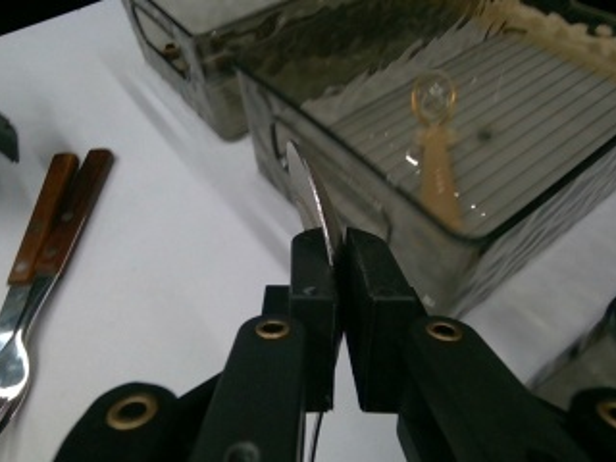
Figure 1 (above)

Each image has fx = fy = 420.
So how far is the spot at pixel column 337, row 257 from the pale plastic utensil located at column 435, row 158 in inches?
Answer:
7.2 in
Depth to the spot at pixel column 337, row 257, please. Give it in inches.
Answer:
3.7 in
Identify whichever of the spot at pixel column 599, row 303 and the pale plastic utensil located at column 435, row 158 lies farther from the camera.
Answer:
The pale plastic utensil located at column 435, row 158
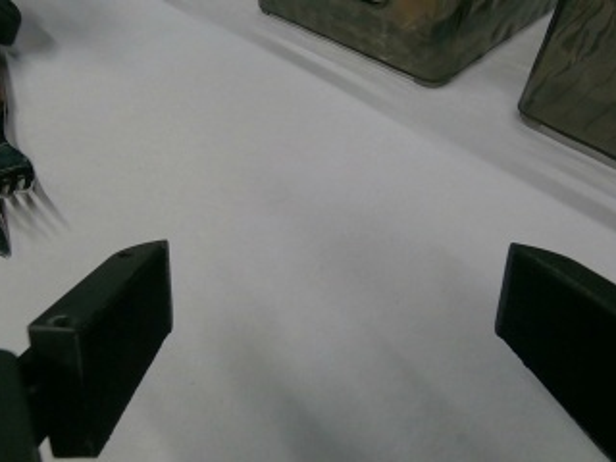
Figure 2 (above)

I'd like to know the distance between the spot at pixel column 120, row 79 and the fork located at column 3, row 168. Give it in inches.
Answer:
3.5 in
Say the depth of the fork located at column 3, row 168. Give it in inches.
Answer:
7.3 in
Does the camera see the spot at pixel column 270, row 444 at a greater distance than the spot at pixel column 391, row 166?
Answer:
No
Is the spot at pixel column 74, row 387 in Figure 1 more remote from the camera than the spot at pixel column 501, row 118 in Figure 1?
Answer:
No
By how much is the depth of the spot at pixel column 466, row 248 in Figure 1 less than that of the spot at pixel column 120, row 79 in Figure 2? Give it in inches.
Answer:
4.3 in
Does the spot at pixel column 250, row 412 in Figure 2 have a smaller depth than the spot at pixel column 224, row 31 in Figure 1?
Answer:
Yes
